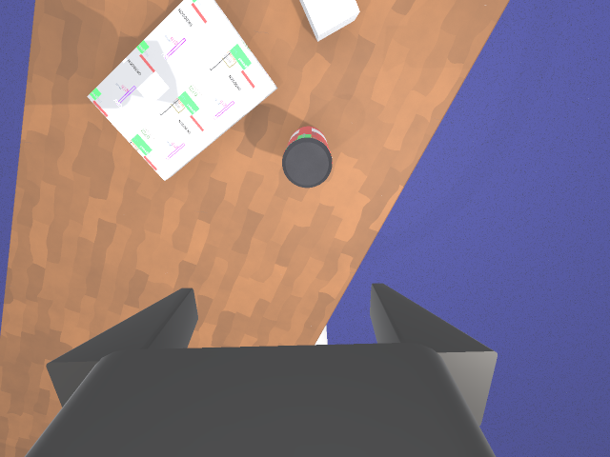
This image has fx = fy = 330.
Operator: Is the cube at x=329, y=15 on the gripper's right or left side?
Robot: Right.
Operator: State the gripper-frame displacement from the fingertips to the can at x=307, y=158. A rough figure will do.
Robot: Right 14 mm, up 24 mm, forward 224 mm.
Operator: Tell me how to nudge the arm so it's aiming right at the book at x=183, y=87. A rough figure will do.
Robot: Left 141 mm, up 95 mm.
